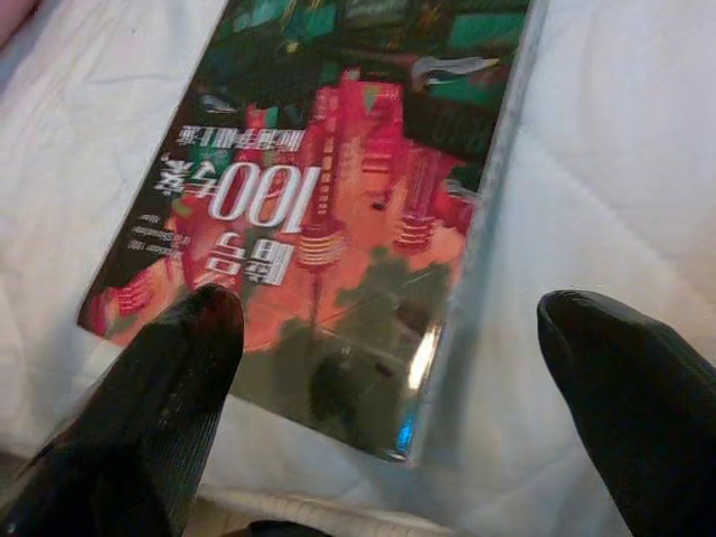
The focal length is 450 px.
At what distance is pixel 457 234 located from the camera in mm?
117

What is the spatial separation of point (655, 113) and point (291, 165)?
0.103 metres

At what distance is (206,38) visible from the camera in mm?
208

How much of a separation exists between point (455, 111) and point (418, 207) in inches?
1.20

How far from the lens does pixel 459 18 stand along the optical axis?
5.47 inches

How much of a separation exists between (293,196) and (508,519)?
0.349 feet

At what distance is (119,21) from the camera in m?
0.262

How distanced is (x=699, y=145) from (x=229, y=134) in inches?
5.61

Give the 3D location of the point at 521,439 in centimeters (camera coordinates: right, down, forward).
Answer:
(3.8, 4.0, 10.4)

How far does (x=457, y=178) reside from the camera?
4.81 inches

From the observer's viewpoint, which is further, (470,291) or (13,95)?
(13,95)

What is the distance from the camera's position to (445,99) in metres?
0.132

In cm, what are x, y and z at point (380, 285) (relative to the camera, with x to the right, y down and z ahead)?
(0.6, 0.5, 12.2)

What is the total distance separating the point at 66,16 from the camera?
30.3cm

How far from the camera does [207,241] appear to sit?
0.155 meters

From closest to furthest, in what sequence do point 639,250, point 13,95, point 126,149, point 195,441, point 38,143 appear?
point 195,441, point 639,250, point 126,149, point 38,143, point 13,95

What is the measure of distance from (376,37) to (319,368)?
0.110 m

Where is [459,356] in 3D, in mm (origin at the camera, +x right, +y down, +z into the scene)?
(26, 23, 117)

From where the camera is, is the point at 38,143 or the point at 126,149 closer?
the point at 126,149

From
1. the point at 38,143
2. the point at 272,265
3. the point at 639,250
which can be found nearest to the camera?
the point at 639,250

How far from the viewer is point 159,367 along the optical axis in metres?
0.065

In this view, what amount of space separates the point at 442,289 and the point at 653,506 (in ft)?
0.197
